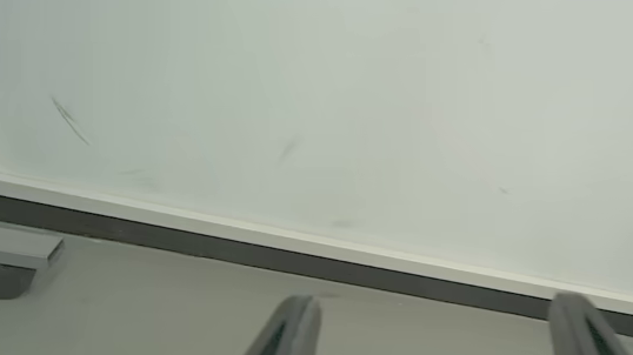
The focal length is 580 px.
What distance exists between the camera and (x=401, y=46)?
26.24 inches

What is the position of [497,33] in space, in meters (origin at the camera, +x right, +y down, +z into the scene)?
(0.199, -0.160, 0.639)

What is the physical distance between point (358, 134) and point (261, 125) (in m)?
0.118

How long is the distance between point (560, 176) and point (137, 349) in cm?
55.6

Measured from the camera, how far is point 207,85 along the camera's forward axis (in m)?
0.728

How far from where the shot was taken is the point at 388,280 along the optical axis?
0.815 metres

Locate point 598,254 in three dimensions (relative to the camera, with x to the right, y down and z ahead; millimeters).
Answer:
(390, 103, 744)

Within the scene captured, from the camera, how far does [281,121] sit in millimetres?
733

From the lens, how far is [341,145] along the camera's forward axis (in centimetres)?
73.4

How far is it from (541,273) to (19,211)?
720mm

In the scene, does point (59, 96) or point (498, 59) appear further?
point (59, 96)

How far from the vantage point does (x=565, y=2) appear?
0.611 m

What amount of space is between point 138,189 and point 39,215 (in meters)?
0.143

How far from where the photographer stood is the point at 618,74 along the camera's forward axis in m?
0.632

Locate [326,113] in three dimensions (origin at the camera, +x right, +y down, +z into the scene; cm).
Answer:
(1.5, -7.6, 71.8)

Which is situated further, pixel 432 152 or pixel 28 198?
pixel 28 198

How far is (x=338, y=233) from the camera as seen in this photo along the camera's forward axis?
0.797m

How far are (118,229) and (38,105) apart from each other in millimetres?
182

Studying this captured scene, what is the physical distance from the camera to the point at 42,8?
28.37 inches

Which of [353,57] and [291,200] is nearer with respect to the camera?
[353,57]

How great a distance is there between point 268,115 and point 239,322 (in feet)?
0.860
